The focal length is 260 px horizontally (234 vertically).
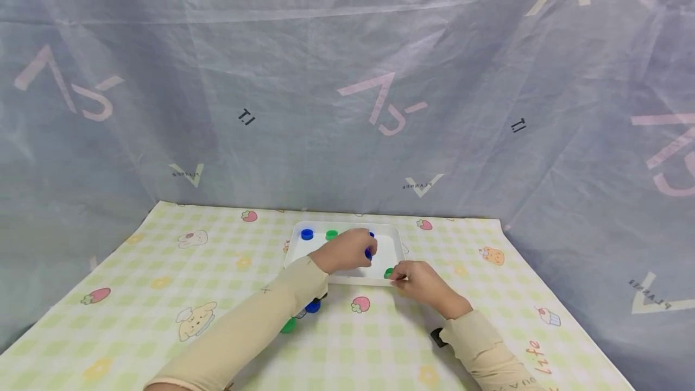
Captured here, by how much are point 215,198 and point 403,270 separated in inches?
21.90

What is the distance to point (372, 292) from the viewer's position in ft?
1.79

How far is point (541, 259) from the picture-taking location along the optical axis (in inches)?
26.33

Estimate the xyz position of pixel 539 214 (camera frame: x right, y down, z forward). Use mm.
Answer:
(498, 56, 664)

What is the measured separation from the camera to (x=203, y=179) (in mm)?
692

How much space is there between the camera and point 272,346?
435 millimetres

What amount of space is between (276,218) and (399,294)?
0.40 m

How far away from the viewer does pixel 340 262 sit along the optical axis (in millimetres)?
435

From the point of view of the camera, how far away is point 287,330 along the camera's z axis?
462 millimetres

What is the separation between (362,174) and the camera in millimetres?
671

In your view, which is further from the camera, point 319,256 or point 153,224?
point 153,224

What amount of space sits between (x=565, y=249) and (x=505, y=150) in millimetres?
295

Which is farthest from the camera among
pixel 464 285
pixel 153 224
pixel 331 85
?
pixel 153 224

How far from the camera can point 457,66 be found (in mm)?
506

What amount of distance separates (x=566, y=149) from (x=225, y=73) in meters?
0.75

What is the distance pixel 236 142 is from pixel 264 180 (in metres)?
0.13

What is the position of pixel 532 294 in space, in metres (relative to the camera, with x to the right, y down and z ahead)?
(0.412, 0.245, 0.569)

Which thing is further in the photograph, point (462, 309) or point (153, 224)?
point (153, 224)

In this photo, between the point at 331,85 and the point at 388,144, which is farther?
the point at 388,144

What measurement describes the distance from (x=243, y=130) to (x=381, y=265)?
46.4cm

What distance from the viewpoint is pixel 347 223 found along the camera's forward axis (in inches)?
29.05

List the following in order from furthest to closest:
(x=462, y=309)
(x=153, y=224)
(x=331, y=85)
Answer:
(x=153, y=224) > (x=331, y=85) > (x=462, y=309)

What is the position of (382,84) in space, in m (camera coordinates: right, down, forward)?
(0.071, -0.242, 0.506)
